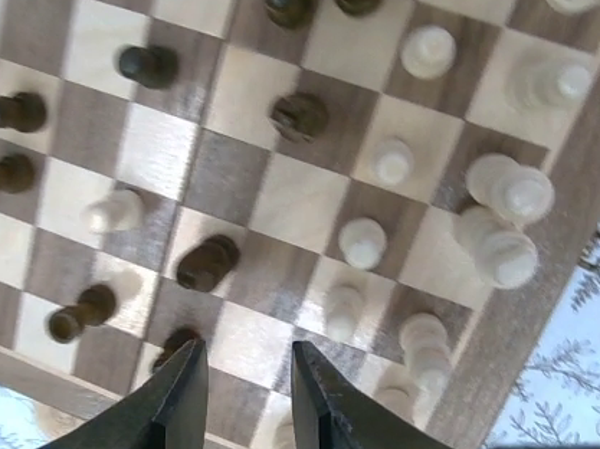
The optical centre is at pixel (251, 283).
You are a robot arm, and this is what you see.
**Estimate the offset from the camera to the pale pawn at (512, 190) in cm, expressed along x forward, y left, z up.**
(15.1, -7.0, 2.5)

